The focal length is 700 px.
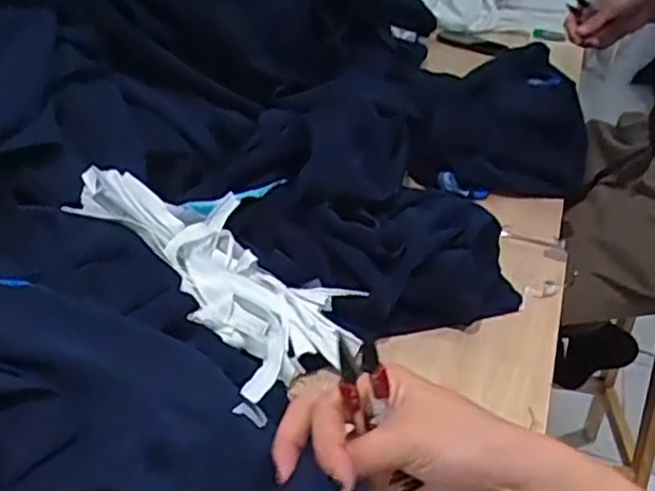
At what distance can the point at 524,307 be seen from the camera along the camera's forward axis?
0.703 meters

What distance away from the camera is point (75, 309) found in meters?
0.436

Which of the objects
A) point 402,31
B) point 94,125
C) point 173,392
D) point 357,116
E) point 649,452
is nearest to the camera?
point 173,392

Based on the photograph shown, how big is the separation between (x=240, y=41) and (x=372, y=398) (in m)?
0.475

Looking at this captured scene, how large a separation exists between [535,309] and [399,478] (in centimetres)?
37.7

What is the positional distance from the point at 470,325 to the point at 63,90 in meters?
0.430

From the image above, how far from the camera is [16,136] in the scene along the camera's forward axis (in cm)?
56.6

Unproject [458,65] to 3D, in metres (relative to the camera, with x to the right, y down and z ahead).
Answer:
(0.263, -0.360, 1.390)

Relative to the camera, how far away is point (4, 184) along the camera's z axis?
52.3 centimetres

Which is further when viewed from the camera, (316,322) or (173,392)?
(316,322)

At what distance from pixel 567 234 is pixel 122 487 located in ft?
2.655

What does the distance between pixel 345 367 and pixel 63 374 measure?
15.5cm

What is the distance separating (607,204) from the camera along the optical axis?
40.10 inches

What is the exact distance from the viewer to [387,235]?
63.2 cm

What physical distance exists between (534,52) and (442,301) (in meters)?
0.552

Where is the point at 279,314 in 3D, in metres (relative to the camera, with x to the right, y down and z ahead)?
(-0.041, 0.059, 0.592)

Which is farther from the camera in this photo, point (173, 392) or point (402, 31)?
point (402, 31)

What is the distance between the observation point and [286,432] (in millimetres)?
377

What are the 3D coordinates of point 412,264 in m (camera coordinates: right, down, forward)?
(0.080, 0.017, 0.650)

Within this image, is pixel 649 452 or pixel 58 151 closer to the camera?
pixel 58 151

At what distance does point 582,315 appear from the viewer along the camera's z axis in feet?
3.330

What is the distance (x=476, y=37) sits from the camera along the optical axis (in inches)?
54.36

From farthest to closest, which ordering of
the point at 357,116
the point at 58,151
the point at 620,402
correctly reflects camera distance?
the point at 620,402, the point at 357,116, the point at 58,151
